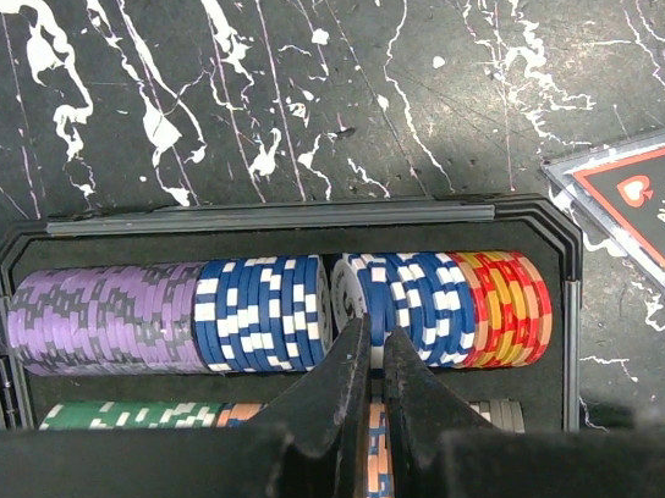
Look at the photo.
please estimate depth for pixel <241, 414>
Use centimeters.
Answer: Close to 18.5 centimeters.
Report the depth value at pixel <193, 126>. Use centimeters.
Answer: Roughly 23.4 centimeters from the viewpoint.
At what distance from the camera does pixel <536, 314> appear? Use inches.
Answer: 6.1 inches.
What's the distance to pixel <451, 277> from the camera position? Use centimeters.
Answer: Around 16.2 centimeters.
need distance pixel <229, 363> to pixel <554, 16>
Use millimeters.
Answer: My estimate is 174 millimeters.
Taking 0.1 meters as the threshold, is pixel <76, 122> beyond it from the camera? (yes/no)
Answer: yes
